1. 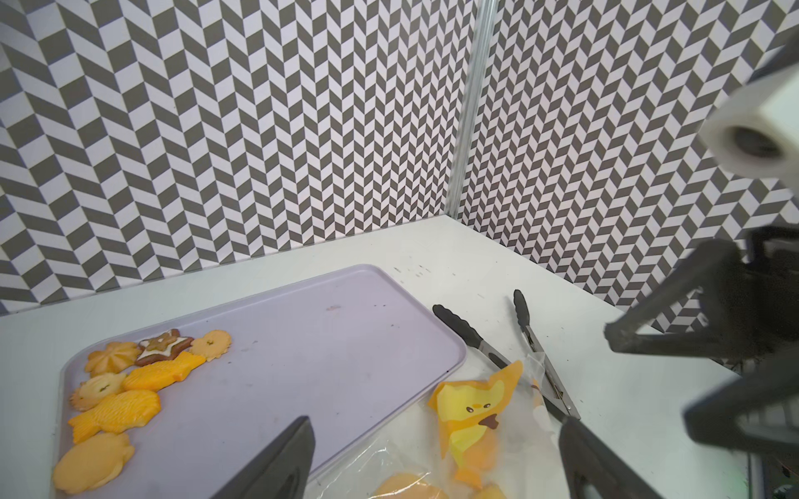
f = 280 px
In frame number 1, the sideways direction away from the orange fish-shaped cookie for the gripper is right.
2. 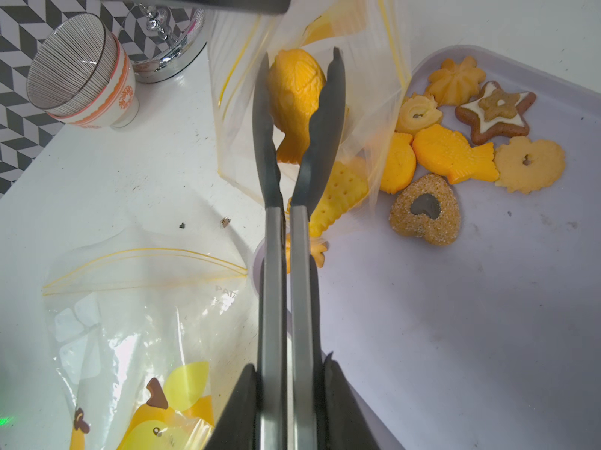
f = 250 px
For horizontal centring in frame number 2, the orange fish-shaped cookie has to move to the left.
